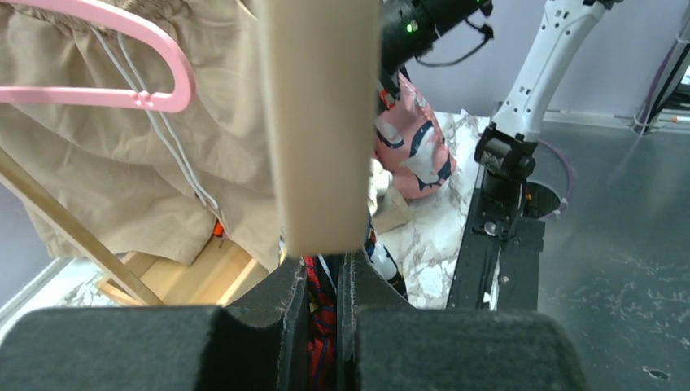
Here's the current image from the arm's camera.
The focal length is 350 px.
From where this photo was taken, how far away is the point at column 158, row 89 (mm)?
443mm
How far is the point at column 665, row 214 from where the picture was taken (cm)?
58.2cm
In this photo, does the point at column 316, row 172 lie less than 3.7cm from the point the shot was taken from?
nope
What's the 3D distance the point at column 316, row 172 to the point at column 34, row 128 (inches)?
22.6in
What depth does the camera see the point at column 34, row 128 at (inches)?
18.7in
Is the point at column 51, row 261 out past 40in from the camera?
nope
